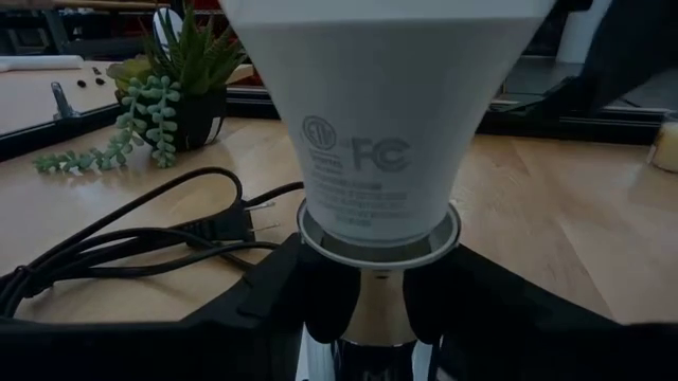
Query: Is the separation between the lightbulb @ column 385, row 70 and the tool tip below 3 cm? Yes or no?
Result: No
